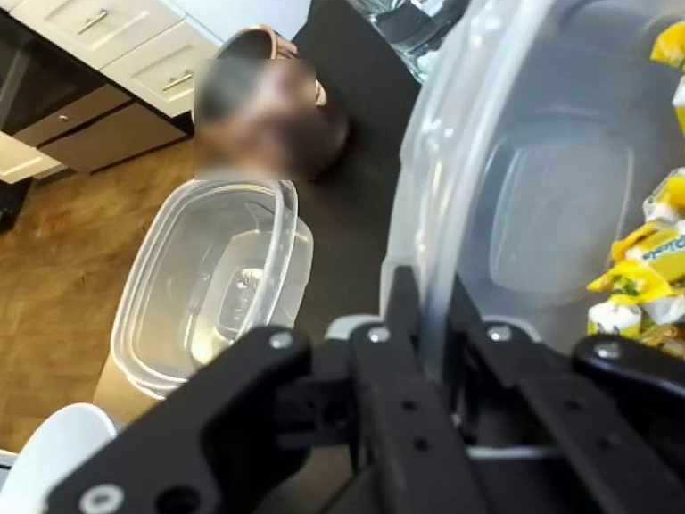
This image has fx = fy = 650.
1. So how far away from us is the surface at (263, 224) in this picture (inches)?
24.0
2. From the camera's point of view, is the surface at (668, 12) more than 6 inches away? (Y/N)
Y
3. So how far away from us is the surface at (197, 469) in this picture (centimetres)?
9.1
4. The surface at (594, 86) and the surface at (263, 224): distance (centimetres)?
43.4
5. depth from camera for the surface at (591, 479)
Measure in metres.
0.084
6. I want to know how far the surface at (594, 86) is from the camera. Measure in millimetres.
202
